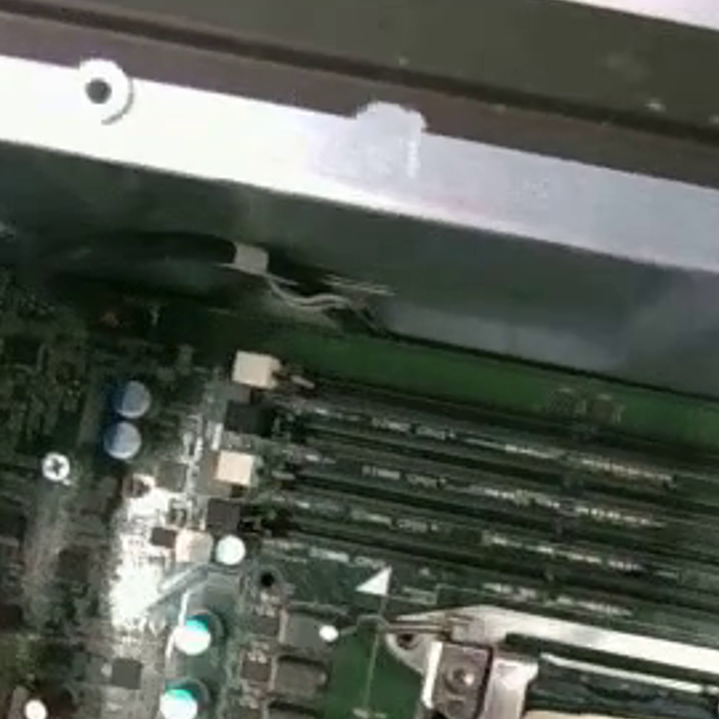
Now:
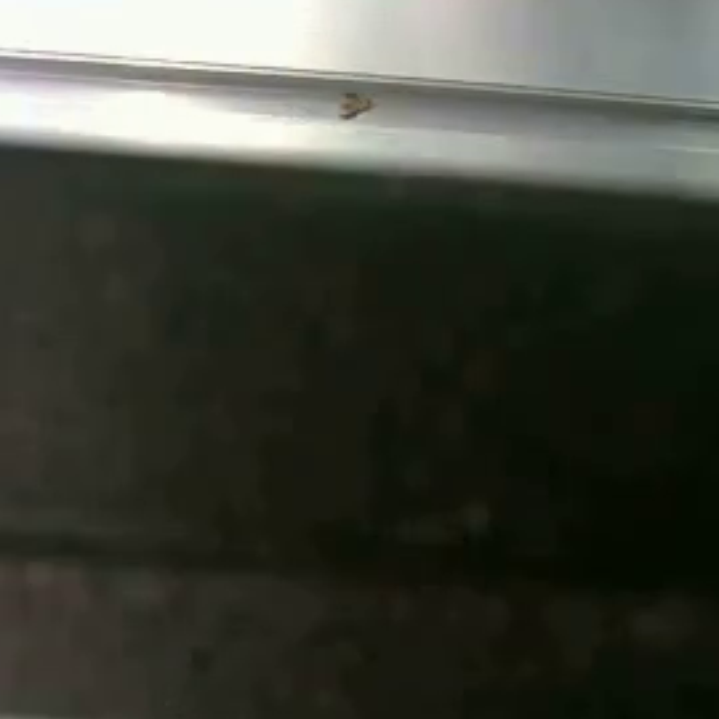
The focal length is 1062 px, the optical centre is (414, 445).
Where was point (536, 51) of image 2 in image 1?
out of view
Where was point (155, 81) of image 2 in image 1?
hidden
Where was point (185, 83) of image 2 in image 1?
hidden
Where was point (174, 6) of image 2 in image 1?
out of view
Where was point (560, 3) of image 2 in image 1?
out of view
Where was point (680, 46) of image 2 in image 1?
out of view
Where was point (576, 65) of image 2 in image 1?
out of view
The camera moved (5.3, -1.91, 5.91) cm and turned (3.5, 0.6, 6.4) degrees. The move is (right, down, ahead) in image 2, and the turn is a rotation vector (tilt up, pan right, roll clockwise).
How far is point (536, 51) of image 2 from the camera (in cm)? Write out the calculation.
Same point in image 1: out of view, so can't triangulate
Estimated depth ≈ 20.3 cm
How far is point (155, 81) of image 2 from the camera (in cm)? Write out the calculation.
Same point in image 1: hidden, so can't triangulate
Estimated depth ≈ 20.3 cm
